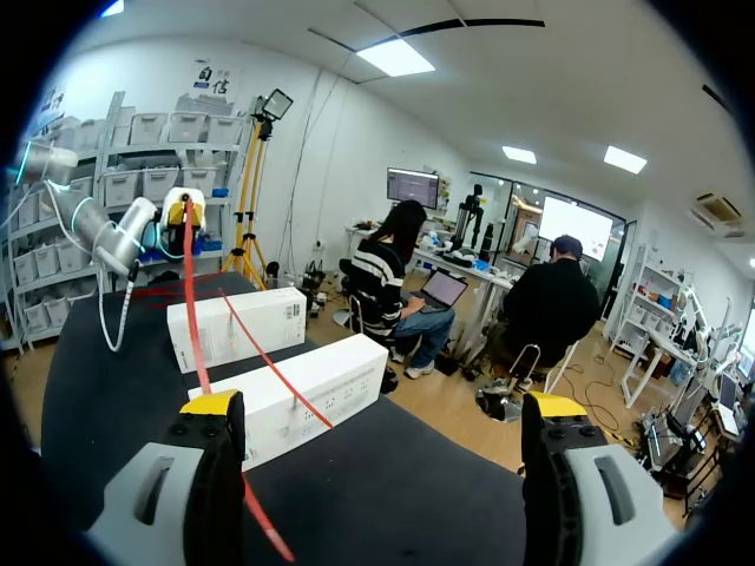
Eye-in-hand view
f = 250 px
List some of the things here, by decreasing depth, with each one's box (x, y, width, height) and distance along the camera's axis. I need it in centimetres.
1. computer monitor: [387, 167, 52, 42], 243.2 cm
2. yellow tripod: [222, 120, 49, 170], 185.7 cm
3. laptop: [411, 270, 57, 44], 158.1 cm
4. projector screen: [539, 197, 73, 64], 153.9 cm
5. white storage bin: [182, 167, 35, 31], 128.9 cm
6. white storage bin: [208, 116, 36, 29], 125.3 cm
7. white cardboard box: [166, 288, 140, 85], 44.0 cm
8. white cardboard box: [212, 334, 176, 136], 29.8 cm

